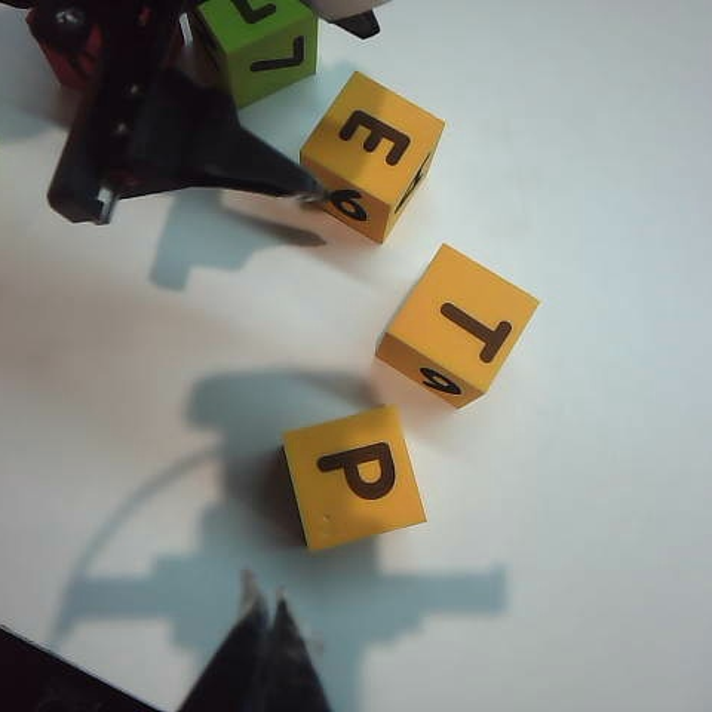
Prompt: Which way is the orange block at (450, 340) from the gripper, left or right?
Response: Going by the photo, right.

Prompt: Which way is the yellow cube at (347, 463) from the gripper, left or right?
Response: Going by the photo, right.

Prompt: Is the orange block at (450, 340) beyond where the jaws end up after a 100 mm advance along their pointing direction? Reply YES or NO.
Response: YES

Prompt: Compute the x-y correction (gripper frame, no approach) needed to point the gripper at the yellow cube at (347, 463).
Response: It's 1.2 cm right and 10.4 cm down.

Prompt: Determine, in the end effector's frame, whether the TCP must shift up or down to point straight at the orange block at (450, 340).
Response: Move down.

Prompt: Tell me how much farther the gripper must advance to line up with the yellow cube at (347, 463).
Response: 15.3 cm or so.

